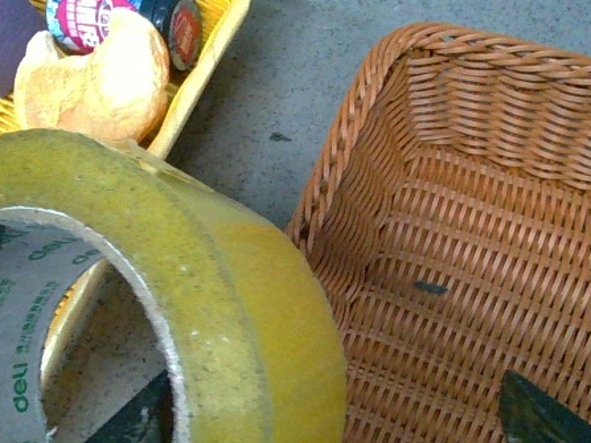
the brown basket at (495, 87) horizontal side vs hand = right
